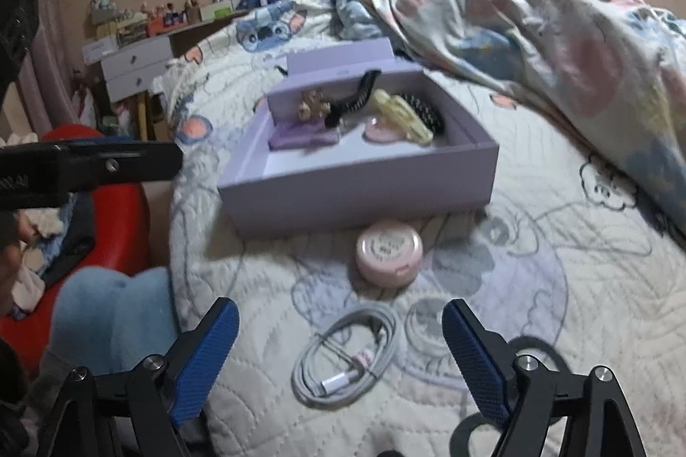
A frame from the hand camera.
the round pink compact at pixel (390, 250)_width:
1.8 inches
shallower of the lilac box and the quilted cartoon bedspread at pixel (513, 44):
The lilac box
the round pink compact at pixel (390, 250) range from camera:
8.1 inches
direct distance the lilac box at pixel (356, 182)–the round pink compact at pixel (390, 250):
2.1 inches
